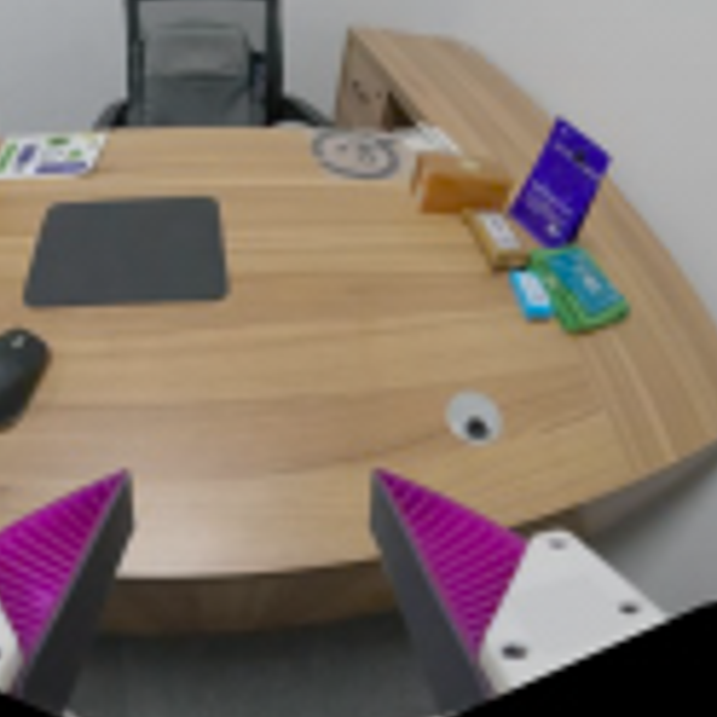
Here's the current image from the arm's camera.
In this image, the depth of the black office chair @ (199, 60) is roughly 40.9 inches.
Measured from the camera, the wooden table @ (245, 430) is 19.2 inches away.
From the lens, the black mouse @ (8, 378) is about 16.0 inches away.
Point (424, 690) sits 39.7 inches from the camera.
Measured from the camera, the closer of point (14, 303) and point (303, 20) is point (14, 303).
The nearer to the camera, of point (505, 563) and point (297, 494), is point (505, 563).
From the viewpoint of this photo, point (615, 251) is 34.1 inches away.
